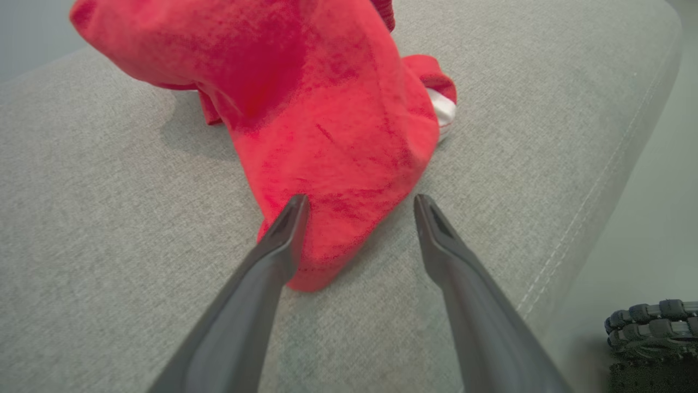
What distance separates pixel (593, 265) from the camera?
Looking through the camera, pixel (593, 265) is about 141 mm away.
Say the depth of pixel (98, 153).
The estimated depth of pixel (98, 153) from the camera is 152 mm.
Which is closer to the camera if you compare pixel (236, 283) and pixel (616, 194)?
Of pixel (236, 283) and pixel (616, 194), the shallower in depth is pixel (236, 283).
Is pixel (307, 365) more distant from the camera than 60 mm?
Yes
Please compute the straight-line distance between pixel (343, 198) and pixel (307, 365).
The vector from pixel (343, 198) to pixel (307, 365) has a length of 66 mm.
Camera-to-pixel (343, 198) range?
The image puts pixel (343, 198) at a depth of 105 mm.
Is the gap between the camera and pixel (419, 138) smaller than 47 mm?
No
